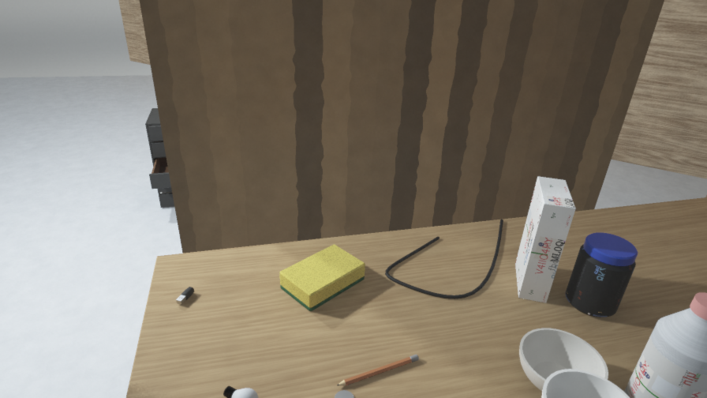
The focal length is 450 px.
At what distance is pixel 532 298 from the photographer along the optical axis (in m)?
0.67

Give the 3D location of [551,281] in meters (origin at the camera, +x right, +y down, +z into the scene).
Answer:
(0.289, 0.121, 0.653)

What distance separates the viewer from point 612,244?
0.63 metres

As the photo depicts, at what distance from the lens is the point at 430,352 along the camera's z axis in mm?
578

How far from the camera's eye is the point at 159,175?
6.497 feet

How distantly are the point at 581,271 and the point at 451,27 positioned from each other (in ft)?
2.05

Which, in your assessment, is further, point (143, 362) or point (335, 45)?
point (335, 45)

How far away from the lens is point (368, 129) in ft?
3.52

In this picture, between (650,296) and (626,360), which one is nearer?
(626,360)

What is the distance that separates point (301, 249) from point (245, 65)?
16.69 inches

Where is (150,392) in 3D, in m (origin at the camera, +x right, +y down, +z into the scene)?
(-0.232, 0.221, 0.509)

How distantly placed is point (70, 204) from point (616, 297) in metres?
2.35

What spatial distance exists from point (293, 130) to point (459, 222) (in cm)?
55.5

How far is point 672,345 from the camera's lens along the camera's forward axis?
1.483ft

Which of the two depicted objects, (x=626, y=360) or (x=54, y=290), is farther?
(x=54, y=290)

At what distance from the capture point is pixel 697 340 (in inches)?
17.33

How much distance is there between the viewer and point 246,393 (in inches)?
18.98
